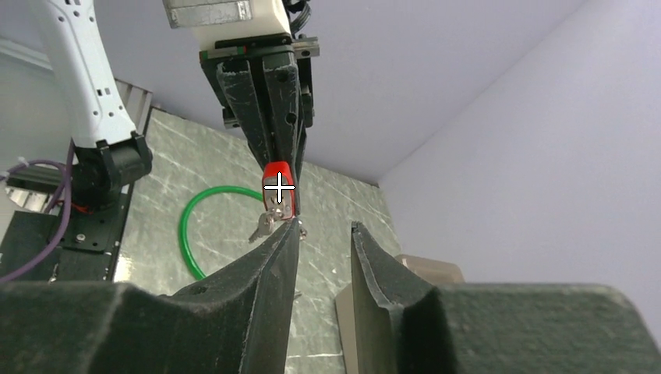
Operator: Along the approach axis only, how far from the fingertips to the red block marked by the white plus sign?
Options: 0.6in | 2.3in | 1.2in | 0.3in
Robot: 2.3in
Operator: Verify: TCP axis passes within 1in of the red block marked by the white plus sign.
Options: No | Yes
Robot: No
